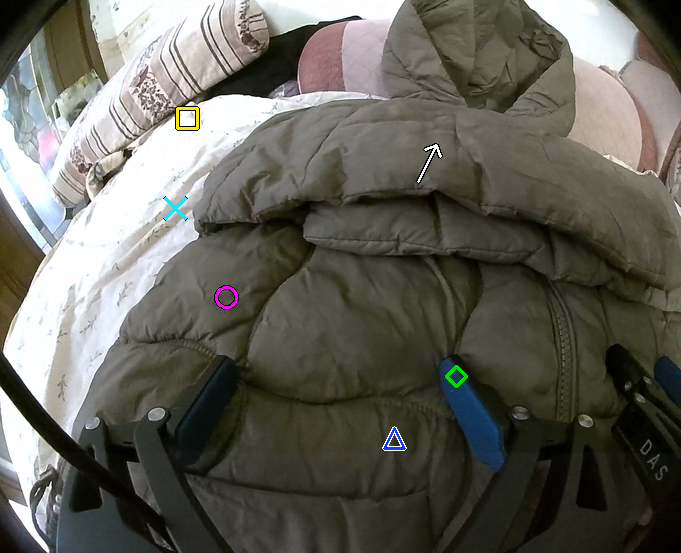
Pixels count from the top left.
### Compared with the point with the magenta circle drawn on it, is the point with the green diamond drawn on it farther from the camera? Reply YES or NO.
NO

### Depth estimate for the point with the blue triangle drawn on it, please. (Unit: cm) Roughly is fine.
about 8 centimetres

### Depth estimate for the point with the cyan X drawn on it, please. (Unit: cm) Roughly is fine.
about 26 centimetres

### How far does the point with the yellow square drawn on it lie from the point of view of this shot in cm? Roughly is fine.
about 43 centimetres

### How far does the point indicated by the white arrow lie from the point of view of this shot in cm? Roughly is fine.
about 11 centimetres

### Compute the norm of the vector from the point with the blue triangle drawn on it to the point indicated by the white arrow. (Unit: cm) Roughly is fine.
about 13 centimetres

